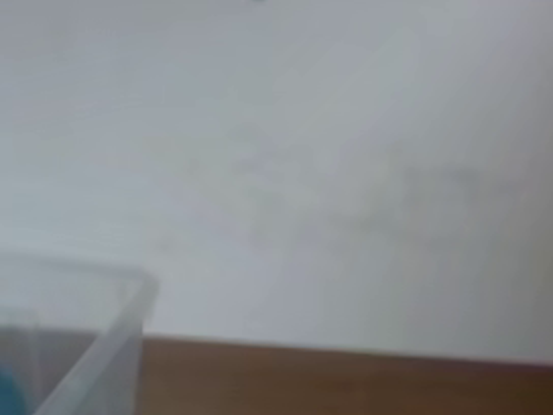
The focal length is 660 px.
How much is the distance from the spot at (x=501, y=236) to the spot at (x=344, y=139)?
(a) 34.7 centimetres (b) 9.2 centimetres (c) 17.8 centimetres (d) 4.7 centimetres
(c)
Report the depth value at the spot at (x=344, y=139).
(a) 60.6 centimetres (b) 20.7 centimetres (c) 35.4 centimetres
(a)
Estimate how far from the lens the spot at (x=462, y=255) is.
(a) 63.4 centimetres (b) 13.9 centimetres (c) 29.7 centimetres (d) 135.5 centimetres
(a)
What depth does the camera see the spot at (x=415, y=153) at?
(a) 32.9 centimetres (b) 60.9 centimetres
(b)
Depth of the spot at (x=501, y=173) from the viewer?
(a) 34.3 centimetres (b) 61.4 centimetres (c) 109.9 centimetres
(b)
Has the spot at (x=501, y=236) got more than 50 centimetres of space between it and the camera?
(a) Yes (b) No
(a)
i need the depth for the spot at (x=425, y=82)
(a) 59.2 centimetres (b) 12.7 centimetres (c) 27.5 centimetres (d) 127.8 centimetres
(a)
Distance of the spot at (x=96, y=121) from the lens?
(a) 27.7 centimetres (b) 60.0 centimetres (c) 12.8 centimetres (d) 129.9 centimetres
(b)
